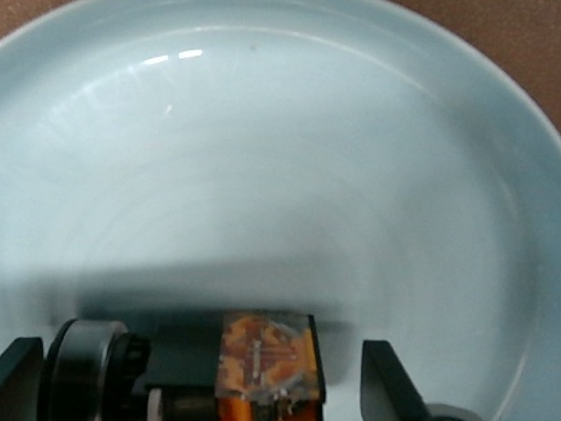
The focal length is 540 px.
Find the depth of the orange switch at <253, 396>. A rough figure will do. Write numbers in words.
One hundred eighteen millimetres
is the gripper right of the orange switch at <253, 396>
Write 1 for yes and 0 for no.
0
